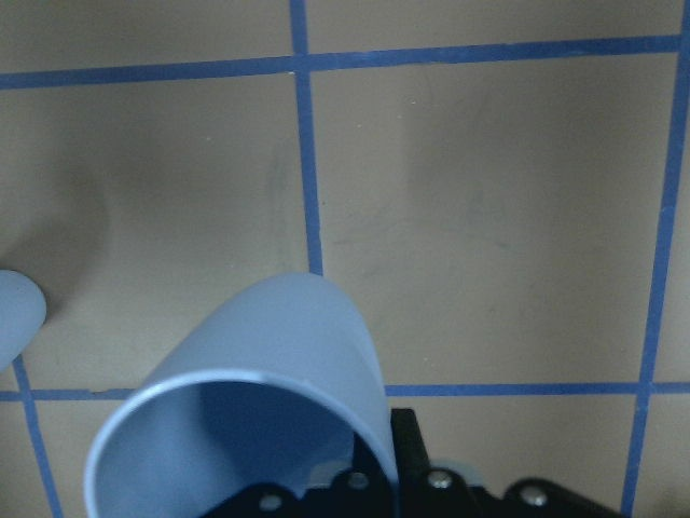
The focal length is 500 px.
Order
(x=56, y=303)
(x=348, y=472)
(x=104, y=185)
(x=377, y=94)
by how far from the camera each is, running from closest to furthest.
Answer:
(x=348, y=472), (x=377, y=94), (x=104, y=185), (x=56, y=303)

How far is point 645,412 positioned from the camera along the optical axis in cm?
37.7

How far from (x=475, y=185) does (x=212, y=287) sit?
20.1 centimetres

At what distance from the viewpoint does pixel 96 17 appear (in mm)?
315

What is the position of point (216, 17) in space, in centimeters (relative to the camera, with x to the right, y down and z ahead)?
(-8.5, -14.9, 31.2)

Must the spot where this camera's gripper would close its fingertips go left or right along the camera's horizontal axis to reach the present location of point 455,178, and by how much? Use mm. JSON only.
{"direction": "right", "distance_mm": 59}

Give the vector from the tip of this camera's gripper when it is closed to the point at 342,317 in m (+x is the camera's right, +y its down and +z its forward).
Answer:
(-0.014, -0.036, 0.031)

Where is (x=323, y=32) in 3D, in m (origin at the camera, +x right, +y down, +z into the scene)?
(-0.017, -0.139, 0.311)

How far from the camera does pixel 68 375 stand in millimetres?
395

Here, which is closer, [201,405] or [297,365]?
[297,365]

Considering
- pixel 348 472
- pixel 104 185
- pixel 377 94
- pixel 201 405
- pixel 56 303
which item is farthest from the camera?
pixel 56 303

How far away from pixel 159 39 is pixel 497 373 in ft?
1.08

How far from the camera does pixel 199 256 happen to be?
35.9 cm

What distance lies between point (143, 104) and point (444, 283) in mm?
238

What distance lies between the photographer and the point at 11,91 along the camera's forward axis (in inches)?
13.04

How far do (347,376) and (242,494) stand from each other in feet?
0.14

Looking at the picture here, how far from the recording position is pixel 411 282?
0.36 metres

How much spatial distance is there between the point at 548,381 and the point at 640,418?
3.12 inches

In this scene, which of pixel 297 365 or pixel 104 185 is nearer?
pixel 297 365

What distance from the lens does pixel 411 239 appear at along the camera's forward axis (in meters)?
0.35

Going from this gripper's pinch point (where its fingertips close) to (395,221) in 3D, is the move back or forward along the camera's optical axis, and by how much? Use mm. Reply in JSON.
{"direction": "forward", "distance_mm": 184}

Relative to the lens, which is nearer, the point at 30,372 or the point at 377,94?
the point at 377,94

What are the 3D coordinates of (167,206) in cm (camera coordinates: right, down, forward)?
(-12.9, -3.4, 34.9)

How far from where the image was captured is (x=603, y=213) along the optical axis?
335mm

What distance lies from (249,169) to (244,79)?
5.8cm

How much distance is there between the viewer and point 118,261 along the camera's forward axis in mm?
364

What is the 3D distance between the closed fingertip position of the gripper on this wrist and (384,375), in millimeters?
223
